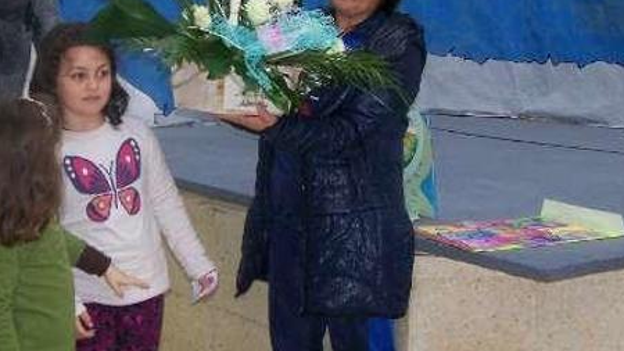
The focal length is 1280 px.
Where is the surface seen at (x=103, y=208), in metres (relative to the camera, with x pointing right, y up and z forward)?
(-0.40, -0.06, 2.46)

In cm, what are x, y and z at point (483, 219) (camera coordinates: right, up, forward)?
(43, -11, 331)

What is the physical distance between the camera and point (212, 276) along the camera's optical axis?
2575 millimetres

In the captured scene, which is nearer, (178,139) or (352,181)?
(352,181)

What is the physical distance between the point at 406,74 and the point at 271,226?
1.55ft

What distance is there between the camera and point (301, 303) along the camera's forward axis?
276 cm

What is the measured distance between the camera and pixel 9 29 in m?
2.82

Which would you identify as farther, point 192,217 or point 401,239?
point 192,217

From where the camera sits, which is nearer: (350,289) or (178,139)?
(350,289)

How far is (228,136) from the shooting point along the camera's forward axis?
482cm

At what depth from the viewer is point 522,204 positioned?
359 cm

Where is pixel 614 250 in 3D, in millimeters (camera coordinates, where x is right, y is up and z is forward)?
(672, -166, 2913)

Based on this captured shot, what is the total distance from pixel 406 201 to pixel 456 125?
2416mm

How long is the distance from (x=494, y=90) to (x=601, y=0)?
0.71 metres

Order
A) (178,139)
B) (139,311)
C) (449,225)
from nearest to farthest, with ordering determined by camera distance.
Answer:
(139,311) < (449,225) < (178,139)

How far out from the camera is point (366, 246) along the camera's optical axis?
2.70 m

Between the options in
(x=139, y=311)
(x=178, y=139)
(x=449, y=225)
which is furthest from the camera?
(x=178, y=139)

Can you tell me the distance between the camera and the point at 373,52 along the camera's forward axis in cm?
264

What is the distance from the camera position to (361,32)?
2.71m

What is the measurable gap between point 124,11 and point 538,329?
4.00 feet

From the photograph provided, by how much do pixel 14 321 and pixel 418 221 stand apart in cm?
124

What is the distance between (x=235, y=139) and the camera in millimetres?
4748

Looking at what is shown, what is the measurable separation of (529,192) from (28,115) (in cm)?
195
